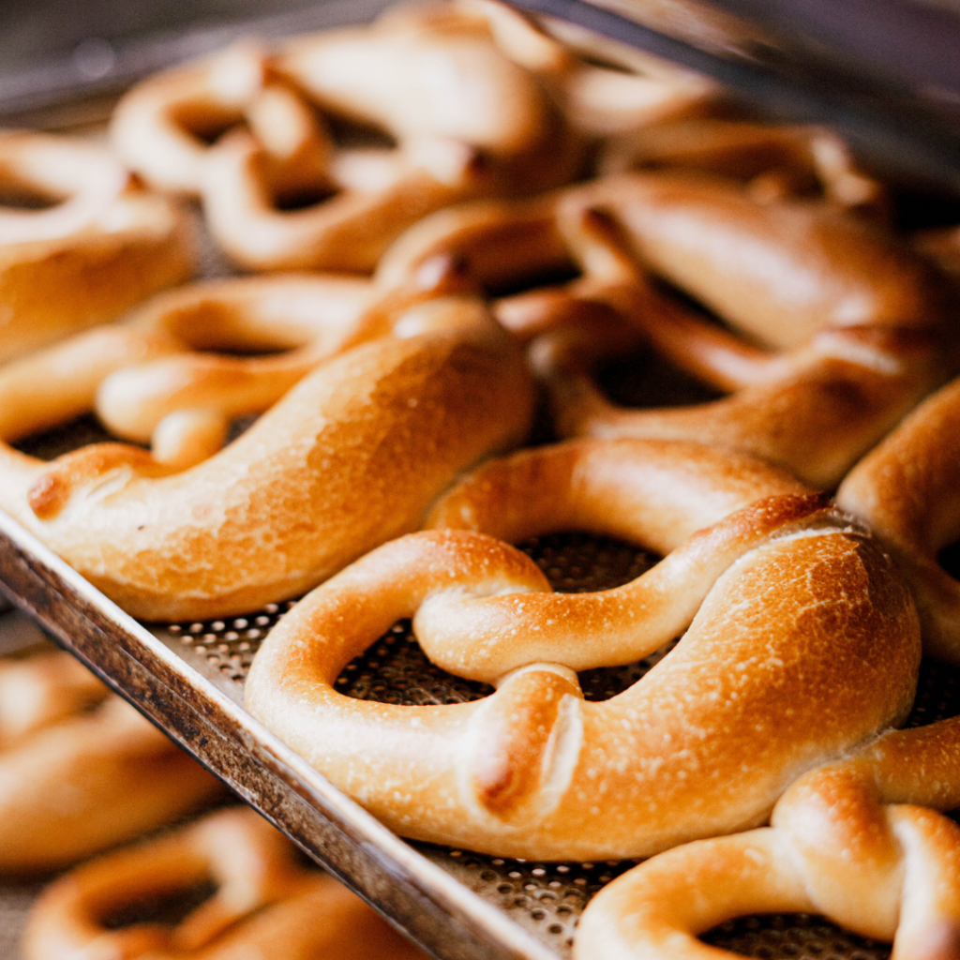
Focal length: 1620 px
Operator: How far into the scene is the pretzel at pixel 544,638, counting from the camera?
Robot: 34.7 centimeters.
